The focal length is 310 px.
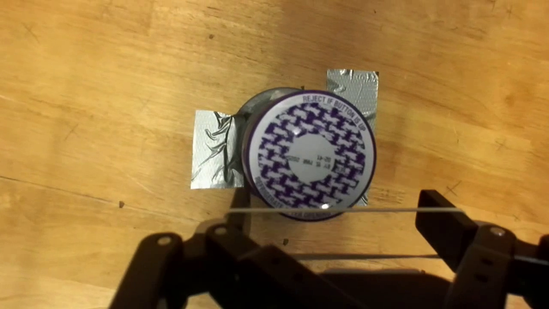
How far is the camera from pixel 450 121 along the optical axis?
0.296 metres

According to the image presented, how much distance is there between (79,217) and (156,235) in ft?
0.699

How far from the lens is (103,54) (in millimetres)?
268

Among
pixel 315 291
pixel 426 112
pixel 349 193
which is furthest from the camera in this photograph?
pixel 426 112

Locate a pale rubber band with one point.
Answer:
(385,210)

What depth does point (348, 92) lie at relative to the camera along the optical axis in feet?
0.940

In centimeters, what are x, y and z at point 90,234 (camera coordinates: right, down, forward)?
(-16.3, 6.8, 27.6)

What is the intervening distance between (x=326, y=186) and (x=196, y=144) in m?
0.153

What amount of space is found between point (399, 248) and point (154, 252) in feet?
0.861

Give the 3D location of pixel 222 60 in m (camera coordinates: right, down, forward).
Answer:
(-0.048, -0.084, 0.276)

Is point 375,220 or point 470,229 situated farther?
point 375,220

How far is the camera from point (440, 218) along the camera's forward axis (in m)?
0.138

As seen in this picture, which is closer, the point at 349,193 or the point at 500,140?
the point at 349,193

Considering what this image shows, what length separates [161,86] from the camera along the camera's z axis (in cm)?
27.4

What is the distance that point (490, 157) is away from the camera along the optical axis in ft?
0.985

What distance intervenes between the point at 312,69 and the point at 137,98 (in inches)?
6.13

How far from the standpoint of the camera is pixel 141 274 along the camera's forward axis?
3.59 inches

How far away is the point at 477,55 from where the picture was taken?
0.294m
